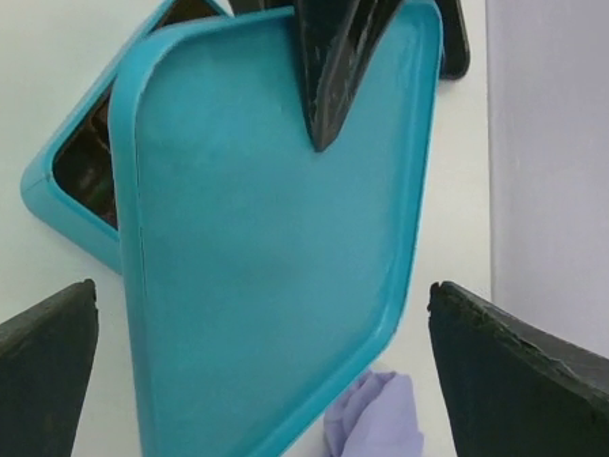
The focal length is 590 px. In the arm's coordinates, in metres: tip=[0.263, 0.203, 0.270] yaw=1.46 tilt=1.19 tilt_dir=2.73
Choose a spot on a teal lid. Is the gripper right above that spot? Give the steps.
Teal lid: pixel (268, 226)
Going straight down, the gripper lands at: (185, 302)
Offset right in the picture ≈ 0.033 m
Offset up in the picture ≈ 0.028 m
Picture right, in the arm's axes = (cos(yaw), sin(yaw)) = (cos(1.46), sin(1.46)) = (0.111, 0.994)
Picture up, in the arm's axes = (-sin(yaw), cos(yaw)) = (-0.994, 0.111)
Move = offset right × picture right + offset up × picture up = 0.033 × (0.111, 0.994) + 0.028 × (-0.994, 0.111) = (-0.024, 0.036) m
New position = tip + move = (0.263, 0.203) + (-0.024, 0.036) = (0.239, 0.239) m
Distance to move = √((-0.024)² + 0.036²) = 0.043 m
Lined up (within 0.02 m)? 0.043 ≥ 0.02, so no
